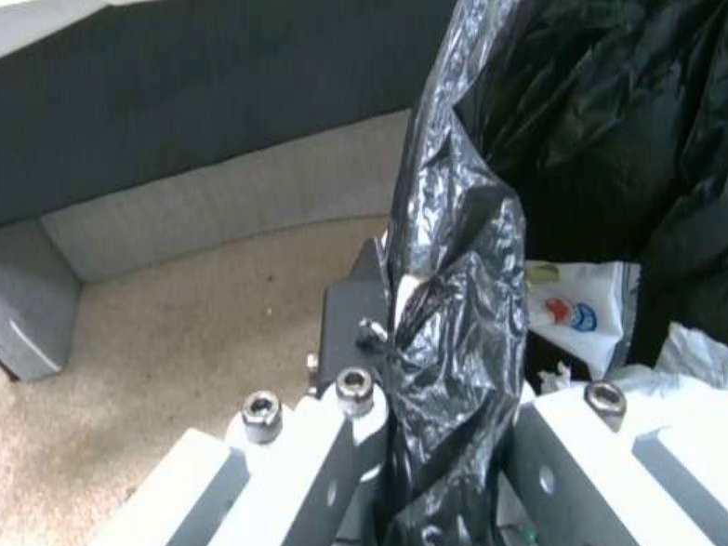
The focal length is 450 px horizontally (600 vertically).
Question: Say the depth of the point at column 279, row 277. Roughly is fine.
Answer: I'd estimate 0.55 metres.

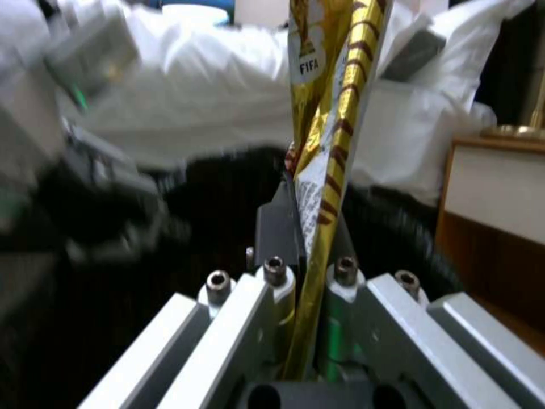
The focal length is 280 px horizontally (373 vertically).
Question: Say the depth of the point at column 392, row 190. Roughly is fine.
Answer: I'd estimate 0.70 metres.

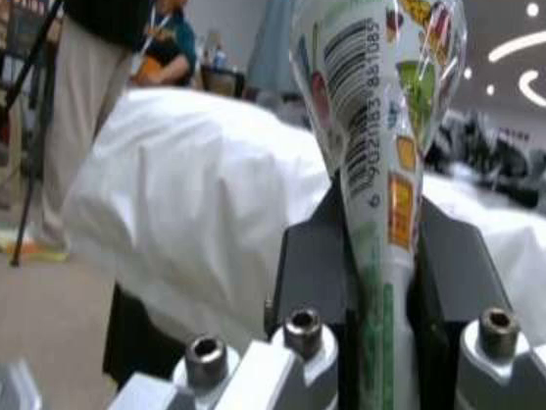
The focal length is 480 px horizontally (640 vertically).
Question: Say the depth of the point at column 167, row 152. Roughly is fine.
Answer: I'd estimate 0.62 metres.

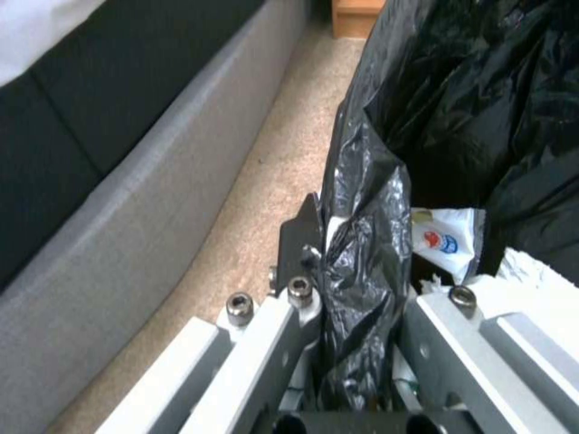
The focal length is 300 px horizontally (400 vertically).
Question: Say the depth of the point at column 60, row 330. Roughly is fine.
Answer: I'd estimate 0.35 metres.

